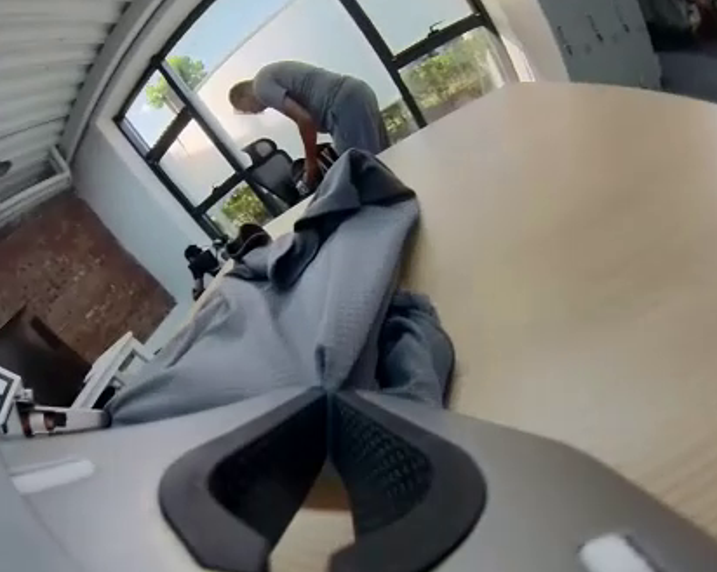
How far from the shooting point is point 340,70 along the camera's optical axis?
171.5cm

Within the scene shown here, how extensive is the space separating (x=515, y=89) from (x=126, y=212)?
3.594 meters

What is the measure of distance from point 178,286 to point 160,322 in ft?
1.758

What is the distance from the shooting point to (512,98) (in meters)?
0.429

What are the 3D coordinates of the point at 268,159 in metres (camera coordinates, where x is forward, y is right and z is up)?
(1.690, -0.639, 0.913)

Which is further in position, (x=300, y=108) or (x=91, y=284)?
(x=91, y=284)

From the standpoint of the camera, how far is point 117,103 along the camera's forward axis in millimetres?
1664

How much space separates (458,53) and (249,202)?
2.405 metres

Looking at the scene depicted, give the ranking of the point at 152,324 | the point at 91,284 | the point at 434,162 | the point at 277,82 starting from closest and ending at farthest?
the point at 434,162
the point at 277,82
the point at 91,284
the point at 152,324

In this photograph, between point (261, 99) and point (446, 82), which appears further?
point (446, 82)

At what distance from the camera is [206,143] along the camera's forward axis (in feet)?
6.962

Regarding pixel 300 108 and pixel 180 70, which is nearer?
pixel 300 108

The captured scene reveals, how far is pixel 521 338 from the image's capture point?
13.2 cm

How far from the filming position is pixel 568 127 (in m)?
0.241

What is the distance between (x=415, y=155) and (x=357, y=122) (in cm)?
85.1

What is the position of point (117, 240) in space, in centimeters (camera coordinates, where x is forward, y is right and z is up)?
(255.2, -307.4, 52.3)

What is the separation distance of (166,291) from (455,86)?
13.317 ft

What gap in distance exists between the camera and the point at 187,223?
2.512 metres

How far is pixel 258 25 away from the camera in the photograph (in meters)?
1.469

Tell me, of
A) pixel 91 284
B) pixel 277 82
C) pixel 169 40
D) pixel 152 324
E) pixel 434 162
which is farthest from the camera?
pixel 152 324

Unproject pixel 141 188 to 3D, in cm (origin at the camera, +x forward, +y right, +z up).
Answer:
(213.3, -228.3, 99.8)

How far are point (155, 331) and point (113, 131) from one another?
242.8cm

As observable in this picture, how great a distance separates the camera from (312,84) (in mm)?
1068
